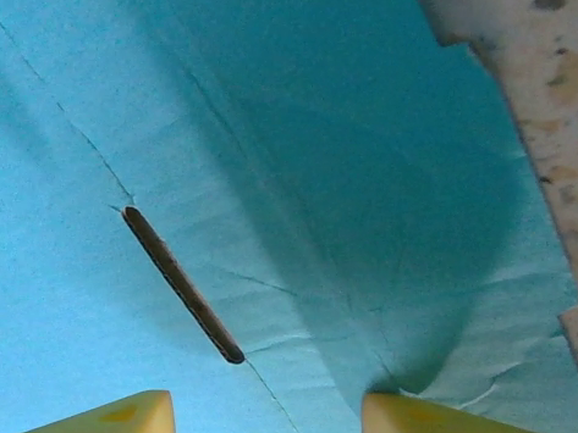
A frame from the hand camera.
farther from lens, the box near (176, 98) or point (59, 228)	point (59, 228)
which nearer point (100, 293) vs point (50, 60)	point (50, 60)
point (243, 299) depth value	9.0 centimetres
